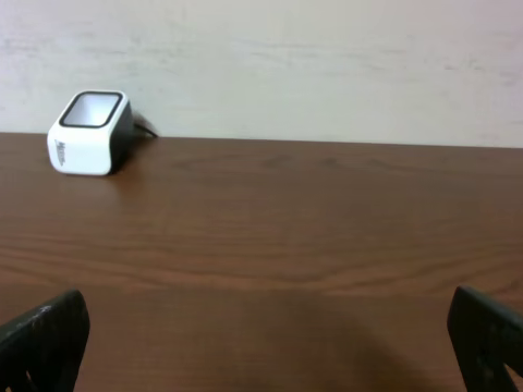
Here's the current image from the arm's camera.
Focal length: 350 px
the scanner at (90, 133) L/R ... left
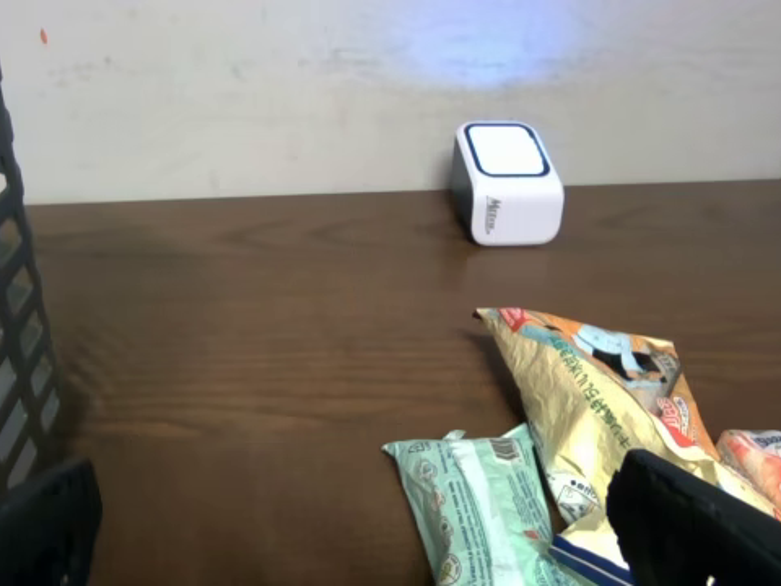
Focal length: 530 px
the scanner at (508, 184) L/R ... right
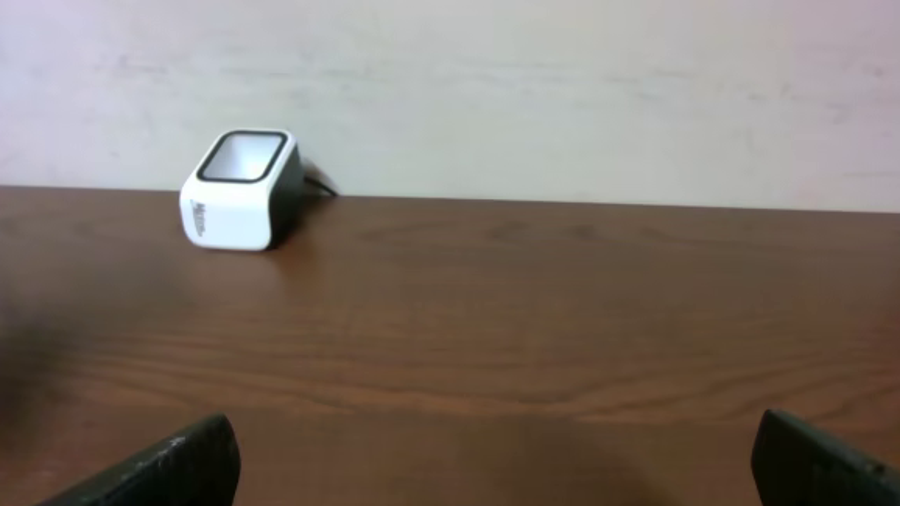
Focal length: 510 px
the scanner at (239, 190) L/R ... left
